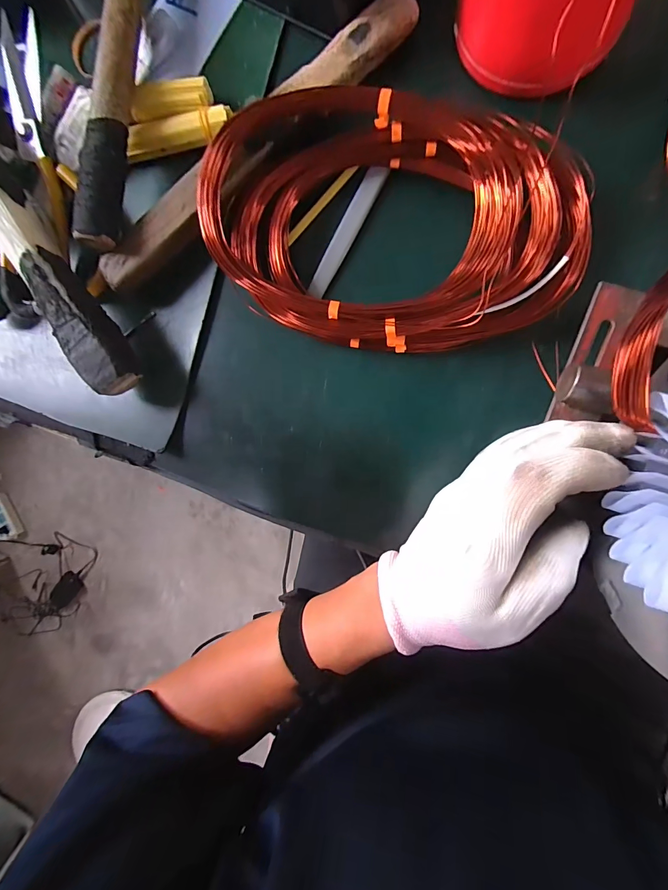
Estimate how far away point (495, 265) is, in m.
0.220
